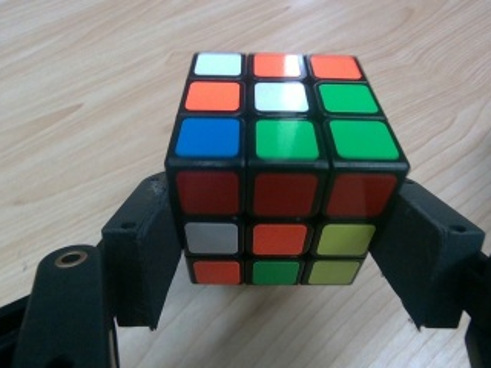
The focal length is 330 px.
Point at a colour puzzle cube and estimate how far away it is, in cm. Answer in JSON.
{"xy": [287, 163], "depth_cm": 7.4}
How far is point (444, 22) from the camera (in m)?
0.250
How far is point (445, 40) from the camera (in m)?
0.239
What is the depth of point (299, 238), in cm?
9.1
